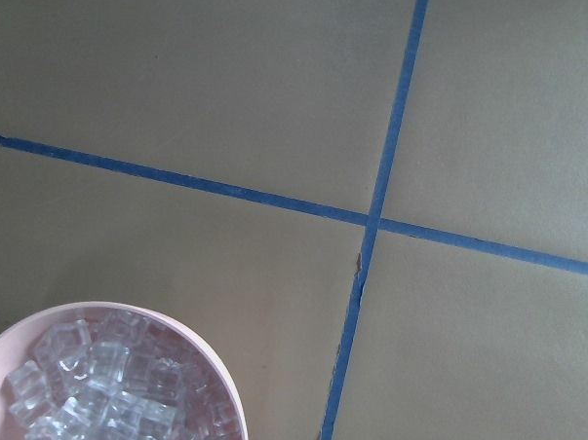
Where along the depth axis is the spot at <312, 378>, counting from the camera (centimetres)?
=> 37.8 cm.
does the spot at <311, 100> exceed 16 cm in distance from the camera
Reply YES or NO.
=> YES.
Kindly provide the distance between the spot at <494, 63> and the spot at <34, 397>. In centimetres, please.
=> 45.5 cm.
Camera-wise, the spot at <34, 397> or the spot at <54, 182>, which is closer?
=> The spot at <34, 397>.
Estimate how far from the lens the spot at <481, 21> is. In centimetres, please.
=> 39.1 cm.
In this photo, does the spot at <494, 63> lie less than 20 cm from the point the shot was taken from? Reply YES or NO.
=> NO.
Tell me the distance from the camera to the spot at <411, 382>. In centimetres, please.
=> 37.5 cm.
